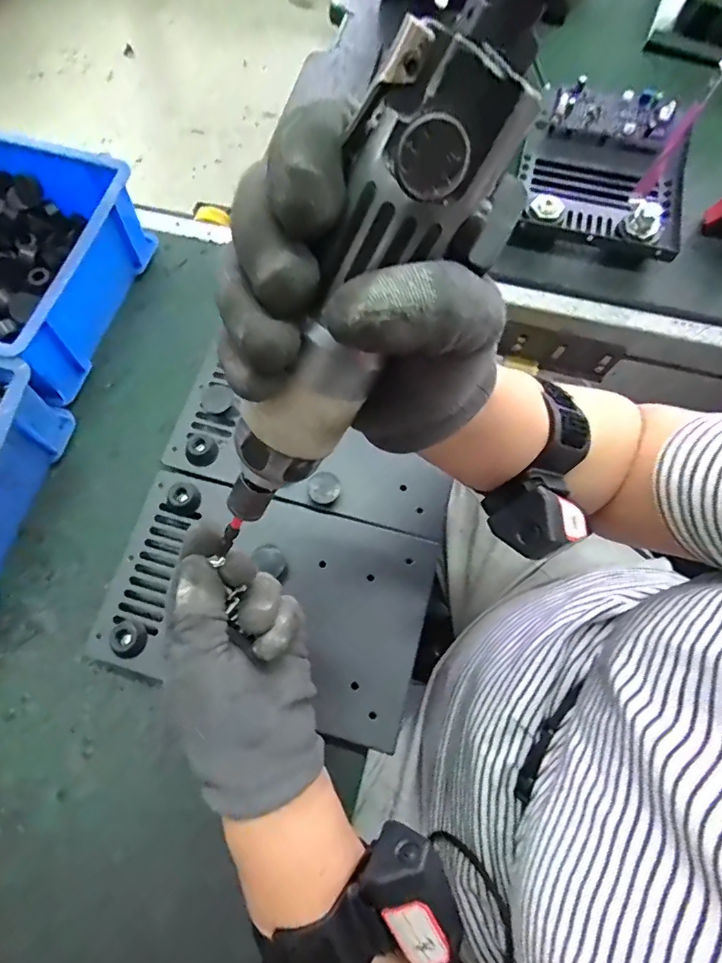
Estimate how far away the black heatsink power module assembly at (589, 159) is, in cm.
48.6
